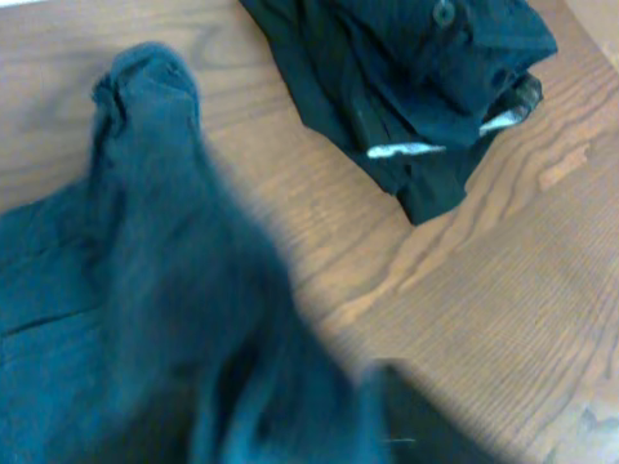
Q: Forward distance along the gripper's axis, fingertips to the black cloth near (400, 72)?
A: Roughly 28.3 cm ahead of the tips.
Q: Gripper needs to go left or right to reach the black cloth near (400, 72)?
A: Right!
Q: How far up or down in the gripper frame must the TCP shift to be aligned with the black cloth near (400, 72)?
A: That's 4.0 cm up, gripper frame.
